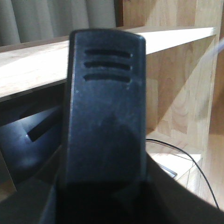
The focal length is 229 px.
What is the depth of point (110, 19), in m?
0.772
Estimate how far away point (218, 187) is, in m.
0.811
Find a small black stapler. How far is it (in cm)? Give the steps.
Pixel: (103, 107)
Edges: (64, 126), (145, 127)
Span in pixels = sqrt((145 - 64)**2 + (127 - 126)**2) = 81 px
True span ~ 3.1 cm
Depth = focal length * true span / span in pixels = 229 * 3.1 / 81 = 8.8 cm
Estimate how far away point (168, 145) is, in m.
0.678
